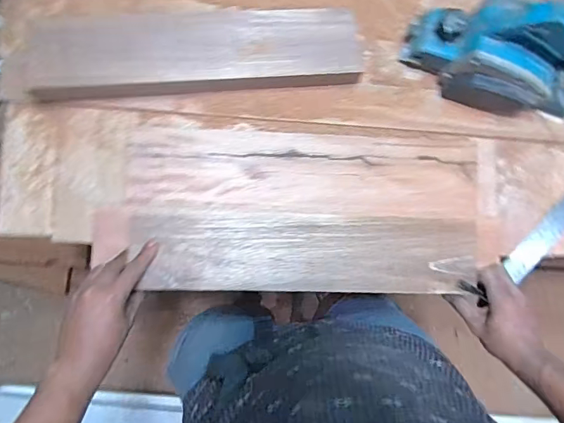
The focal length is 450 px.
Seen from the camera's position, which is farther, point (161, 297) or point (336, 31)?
point (161, 297)

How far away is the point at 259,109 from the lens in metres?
0.668

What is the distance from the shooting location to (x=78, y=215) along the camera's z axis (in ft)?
2.089

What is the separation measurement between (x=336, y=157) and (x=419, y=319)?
0.957 m

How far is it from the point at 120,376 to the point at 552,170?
3.907ft

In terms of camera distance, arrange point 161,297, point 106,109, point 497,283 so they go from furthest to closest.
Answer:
point 161,297 > point 106,109 > point 497,283

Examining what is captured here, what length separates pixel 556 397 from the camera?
505 millimetres

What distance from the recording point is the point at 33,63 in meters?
0.603

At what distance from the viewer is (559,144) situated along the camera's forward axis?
709 mm

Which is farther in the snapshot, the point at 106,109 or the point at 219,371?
the point at 106,109

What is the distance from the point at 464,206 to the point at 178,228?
405mm

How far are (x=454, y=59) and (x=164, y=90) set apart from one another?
16.68 inches

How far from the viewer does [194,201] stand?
0.601 m

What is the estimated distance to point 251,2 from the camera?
2.288 feet

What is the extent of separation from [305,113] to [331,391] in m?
0.431

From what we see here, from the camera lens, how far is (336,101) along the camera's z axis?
2.215 ft

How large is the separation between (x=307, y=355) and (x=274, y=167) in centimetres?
28.2

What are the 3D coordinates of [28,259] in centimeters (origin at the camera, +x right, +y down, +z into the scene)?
(-75.6, 14.3, 133.2)

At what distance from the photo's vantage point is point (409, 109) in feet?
2.242

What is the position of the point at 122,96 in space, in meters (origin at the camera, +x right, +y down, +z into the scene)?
(-0.231, -0.166, 0.645)

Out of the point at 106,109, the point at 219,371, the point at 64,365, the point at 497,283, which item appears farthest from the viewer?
the point at 106,109

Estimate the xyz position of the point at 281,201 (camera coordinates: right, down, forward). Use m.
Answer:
(-0.001, -0.013, 0.607)
